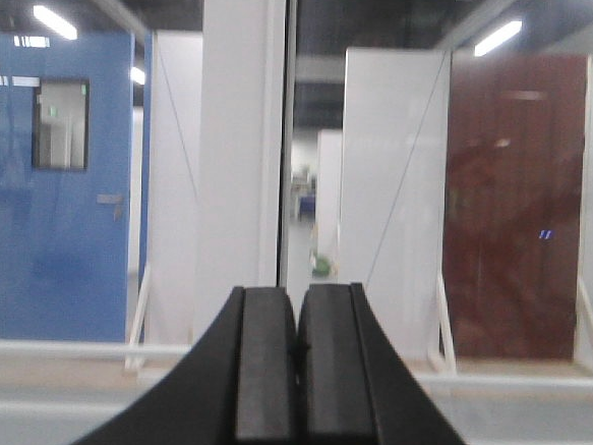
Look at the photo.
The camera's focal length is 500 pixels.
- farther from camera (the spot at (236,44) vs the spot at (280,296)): spot at (236,44)
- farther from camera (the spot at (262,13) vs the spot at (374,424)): spot at (262,13)
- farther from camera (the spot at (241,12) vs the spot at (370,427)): spot at (241,12)
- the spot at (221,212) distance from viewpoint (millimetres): 463
